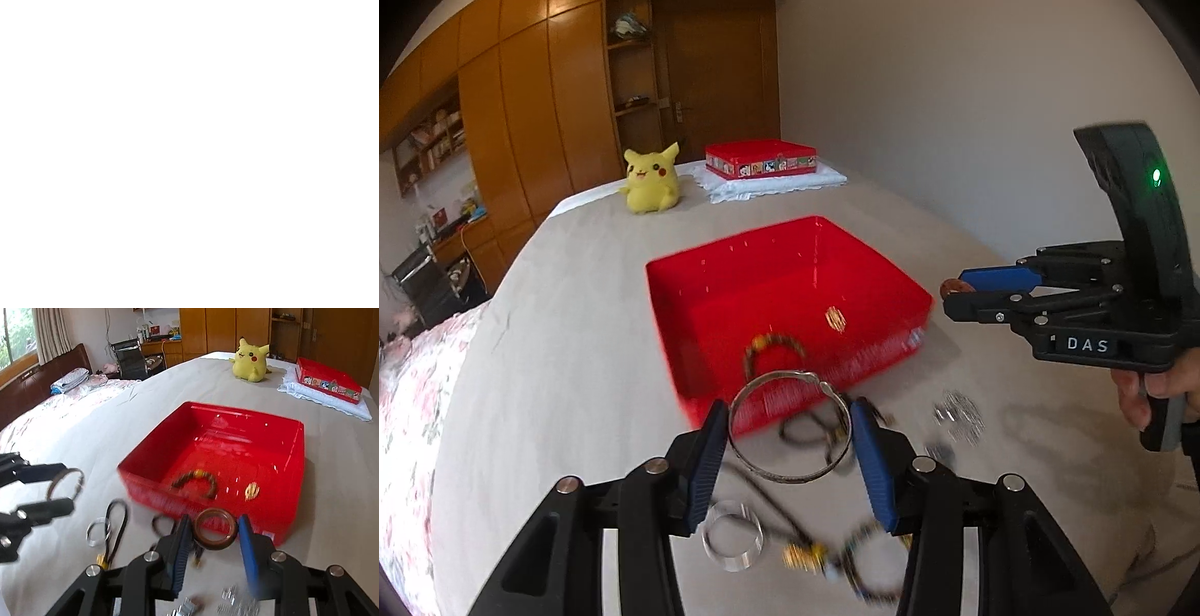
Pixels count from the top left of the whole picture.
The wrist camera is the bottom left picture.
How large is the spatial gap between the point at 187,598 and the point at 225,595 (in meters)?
0.047

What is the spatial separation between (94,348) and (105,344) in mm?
205

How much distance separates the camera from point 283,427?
342 mm

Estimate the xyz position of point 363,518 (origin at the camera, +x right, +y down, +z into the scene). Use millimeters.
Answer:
(286, 92, 217)

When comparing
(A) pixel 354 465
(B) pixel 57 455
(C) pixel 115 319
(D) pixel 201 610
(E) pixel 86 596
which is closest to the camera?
(E) pixel 86 596

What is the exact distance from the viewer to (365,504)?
23.5 centimetres

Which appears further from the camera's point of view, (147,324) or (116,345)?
(147,324)

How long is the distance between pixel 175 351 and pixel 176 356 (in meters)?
0.076

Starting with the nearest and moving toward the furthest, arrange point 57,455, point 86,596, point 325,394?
point 86,596
point 57,455
point 325,394

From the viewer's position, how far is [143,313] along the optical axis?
8.355ft

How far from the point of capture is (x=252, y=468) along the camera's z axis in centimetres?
33.6

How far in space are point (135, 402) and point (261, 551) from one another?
0.613 meters

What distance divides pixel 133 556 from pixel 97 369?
3038 millimetres

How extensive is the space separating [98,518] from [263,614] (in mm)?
279

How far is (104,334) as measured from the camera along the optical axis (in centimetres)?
233.6

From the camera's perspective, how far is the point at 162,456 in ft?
1.197

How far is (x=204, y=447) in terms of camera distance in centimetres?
39.6

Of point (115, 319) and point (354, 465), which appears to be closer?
point (354, 465)

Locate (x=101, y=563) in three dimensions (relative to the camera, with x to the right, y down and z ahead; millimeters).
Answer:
(-130, 139, 229)

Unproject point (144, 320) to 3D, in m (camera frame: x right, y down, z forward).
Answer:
(-0.864, -2.435, 2.667)

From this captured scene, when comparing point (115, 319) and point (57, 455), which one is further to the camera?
point (115, 319)

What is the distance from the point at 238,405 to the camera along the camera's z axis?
516mm

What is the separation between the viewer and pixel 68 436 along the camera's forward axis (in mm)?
518
